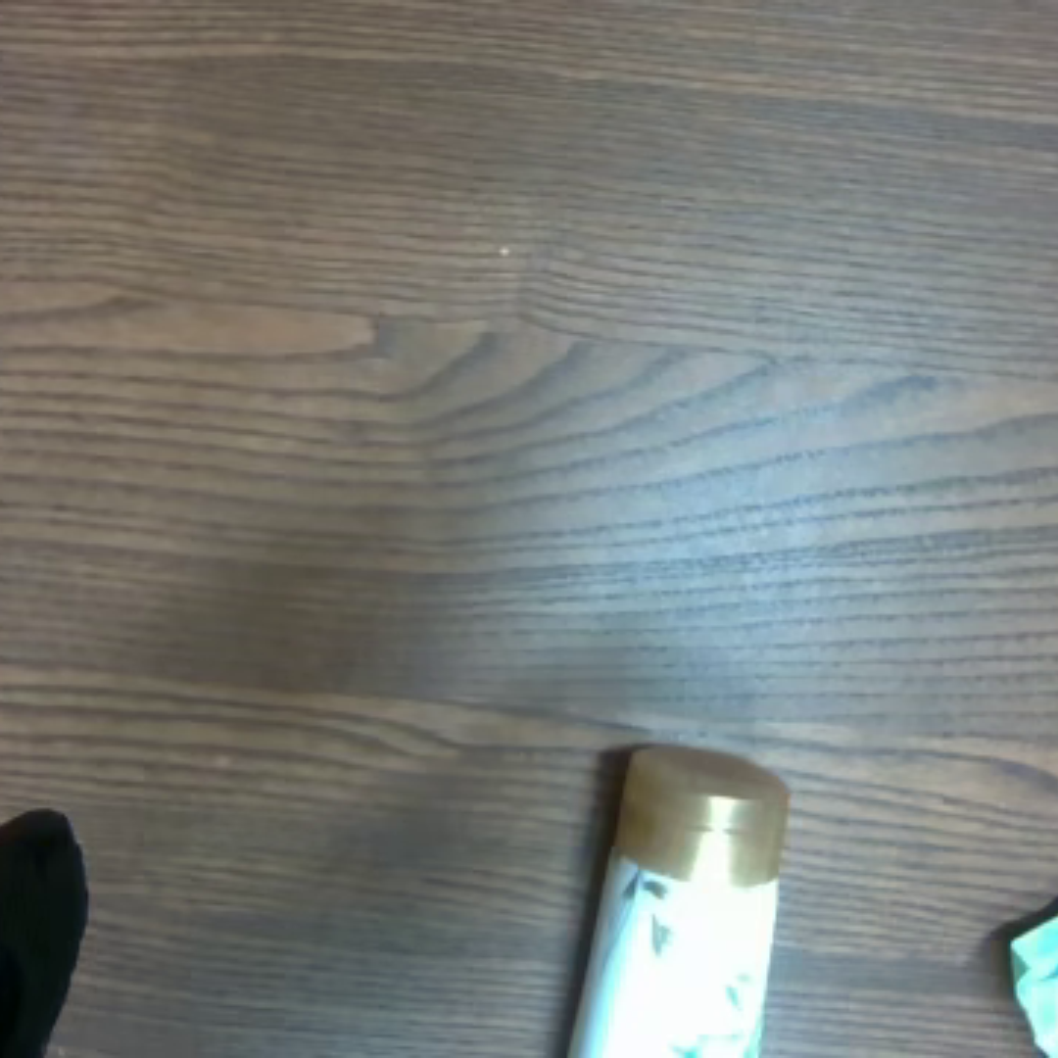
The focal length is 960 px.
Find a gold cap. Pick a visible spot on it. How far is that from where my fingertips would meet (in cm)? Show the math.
Where the fingertips would meet: pixel (561, 870), depth ≈ 9.5 cm
Gold cap: pixel (700, 803), depth ≈ 26.0 cm
Forward = object depth - fingertip depth = 26.0 - 9.5 = 16.5 cm
Right of the fingertips ≈ 3.6 cm
Down from the fingertips ≈ 4.0 cm
Straight-line distance = sqrt(forward^2 + right^2 + down^2) = sqrt(16.5^2 + 3.6^2 + 4.0^2) = 17.4 cm
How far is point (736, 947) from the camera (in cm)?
26.1
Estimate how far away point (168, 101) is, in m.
0.31
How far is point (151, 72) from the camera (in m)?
0.31
